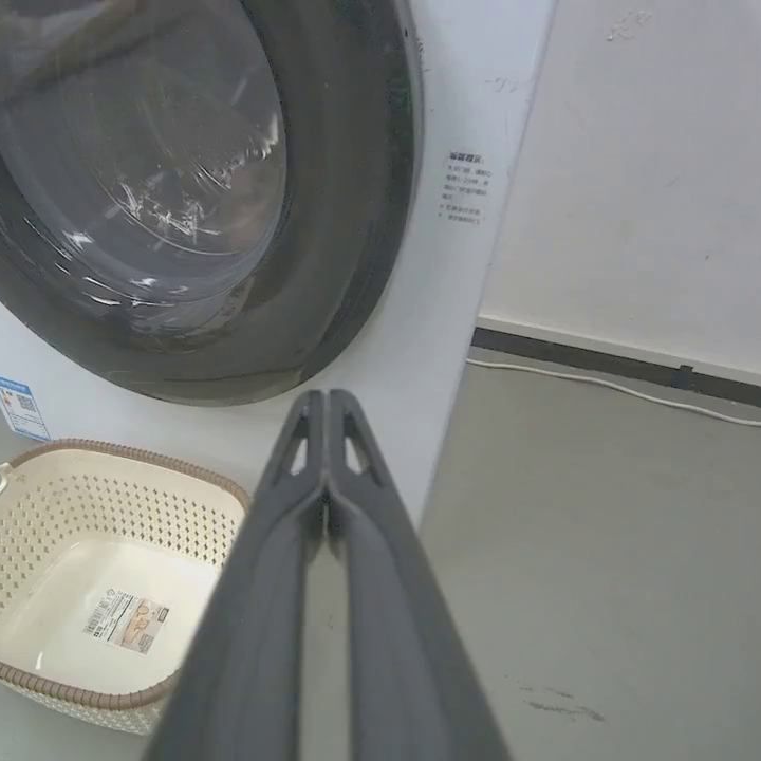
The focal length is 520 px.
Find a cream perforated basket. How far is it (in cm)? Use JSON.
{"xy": [55, 595], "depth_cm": 60.0}
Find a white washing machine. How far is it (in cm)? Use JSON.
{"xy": [210, 170], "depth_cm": 44.6}
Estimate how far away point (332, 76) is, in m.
0.300
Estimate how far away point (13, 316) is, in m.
0.606
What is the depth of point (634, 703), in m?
0.529
